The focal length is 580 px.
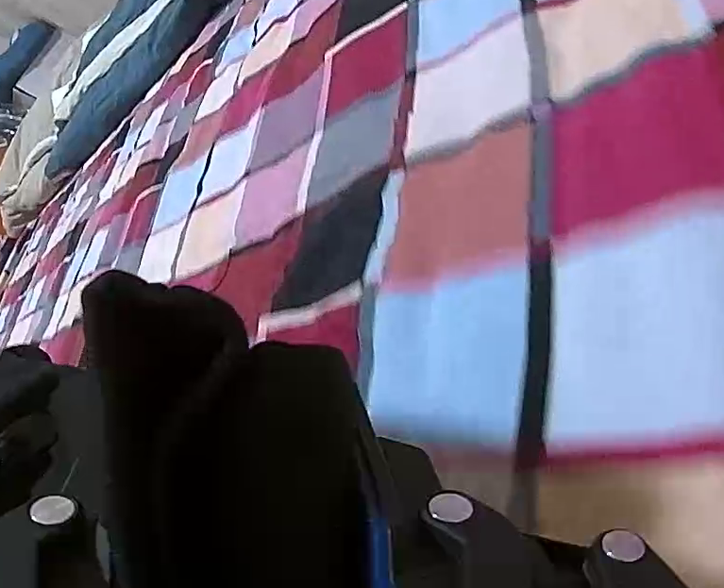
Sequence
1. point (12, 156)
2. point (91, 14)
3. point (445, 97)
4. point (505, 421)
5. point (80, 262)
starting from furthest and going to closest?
1. point (91, 14)
2. point (12, 156)
3. point (80, 262)
4. point (445, 97)
5. point (505, 421)

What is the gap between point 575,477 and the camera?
0.129 meters

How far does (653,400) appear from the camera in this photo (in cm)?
12.3

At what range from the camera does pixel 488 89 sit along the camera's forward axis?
0.219 meters

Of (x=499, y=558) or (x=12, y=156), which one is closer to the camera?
(x=499, y=558)

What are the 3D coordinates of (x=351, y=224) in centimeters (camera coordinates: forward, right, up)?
(24.7, -0.4, 3.0)

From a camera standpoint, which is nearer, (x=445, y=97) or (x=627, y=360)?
(x=627, y=360)

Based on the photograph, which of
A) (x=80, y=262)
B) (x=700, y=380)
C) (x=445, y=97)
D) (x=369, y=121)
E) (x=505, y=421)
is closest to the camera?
(x=700, y=380)

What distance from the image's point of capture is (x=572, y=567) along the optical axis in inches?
2.97

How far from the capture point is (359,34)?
322mm

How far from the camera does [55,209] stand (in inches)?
39.22

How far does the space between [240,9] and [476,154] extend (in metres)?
0.478

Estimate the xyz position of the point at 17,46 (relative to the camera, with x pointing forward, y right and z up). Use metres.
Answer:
(1.691, -1.223, 0.899)

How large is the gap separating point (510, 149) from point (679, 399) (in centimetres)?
11.0

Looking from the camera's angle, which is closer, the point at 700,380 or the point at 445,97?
the point at 700,380

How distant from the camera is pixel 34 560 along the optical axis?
0.060 m

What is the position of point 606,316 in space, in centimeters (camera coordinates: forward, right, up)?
(14.3, 6.4, -0.7)

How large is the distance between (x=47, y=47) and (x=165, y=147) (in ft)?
5.558

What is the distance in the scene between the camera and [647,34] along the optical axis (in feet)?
0.545

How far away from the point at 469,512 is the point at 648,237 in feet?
0.319

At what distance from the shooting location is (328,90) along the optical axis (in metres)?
0.323

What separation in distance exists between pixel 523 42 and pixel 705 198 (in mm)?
115

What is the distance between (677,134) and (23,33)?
7.334 ft
